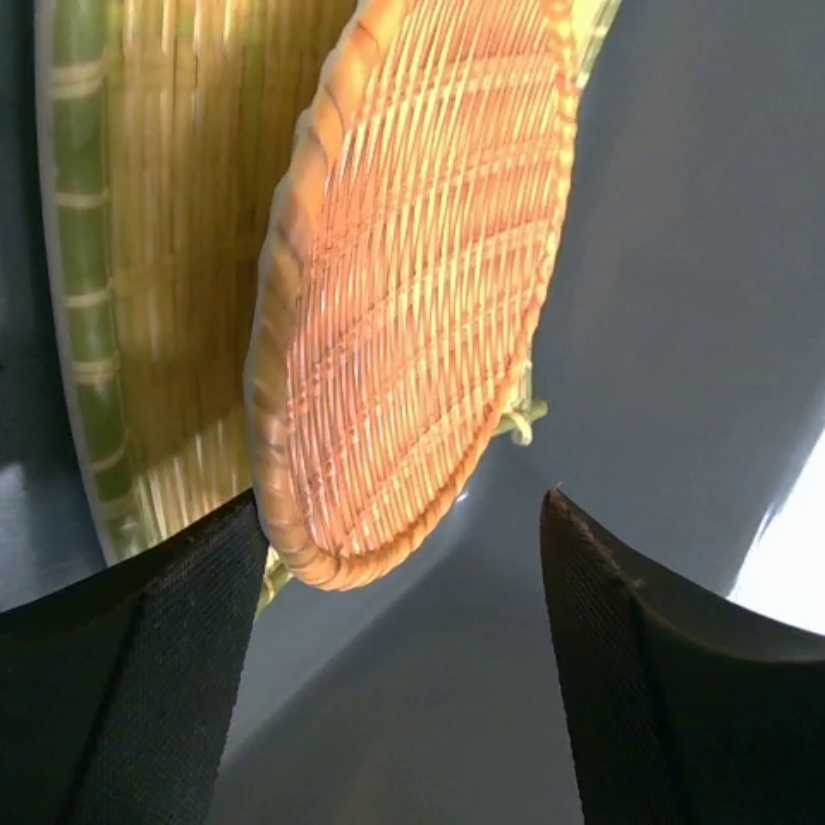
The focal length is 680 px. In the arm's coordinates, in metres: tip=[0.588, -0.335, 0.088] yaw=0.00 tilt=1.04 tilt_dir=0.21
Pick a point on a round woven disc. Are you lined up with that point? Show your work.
Round woven disc: pixel (406, 258)
Going straight down, the gripper lands at: (296, 446)
Gap right in the picture ≈ 0.058 m
Gap up in the picture ≈ 0.023 m
Picture right, in the arm's axes = (cos(yaw), sin(yaw)) = (cos(0.00), sin(0.00)) = (1.000, 0.000)
Picture up, in the arm's axes = (-sin(yaw), cos(yaw)) = (0.000, 1.000)
Move = gap right · picture right + gap up · picture up = 0.058 · (1.000, 0.000) + 0.023 · (0.000, 1.000) = (0.058, 0.023) m
New position = tip + move = (0.588, -0.335) + (0.058, 0.023) = (0.646, -0.312) m
Length of the move = √(0.058² + 0.023²) = 0.062 m
Lined up (within 0.02 m)? 0.062 ≥ 0.02, so no
